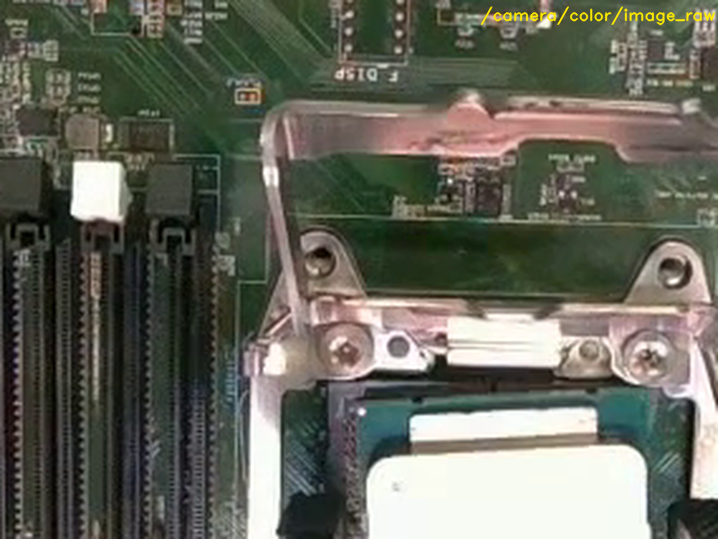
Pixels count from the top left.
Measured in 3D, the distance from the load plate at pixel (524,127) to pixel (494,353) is 3.5 cm.
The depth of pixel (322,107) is 15.2 cm.
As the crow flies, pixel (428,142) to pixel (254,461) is 5.8 cm.
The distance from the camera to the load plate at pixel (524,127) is 15.4 cm.
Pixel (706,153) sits 15.4 cm from the camera.
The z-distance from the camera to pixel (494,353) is 15.6 cm.
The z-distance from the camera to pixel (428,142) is 15.5 cm.
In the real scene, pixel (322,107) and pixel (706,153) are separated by 6.1 cm, point to point.
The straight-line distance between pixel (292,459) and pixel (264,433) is 0.6 cm.
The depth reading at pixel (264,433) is 16.4 cm.
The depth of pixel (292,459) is 16.5 cm.
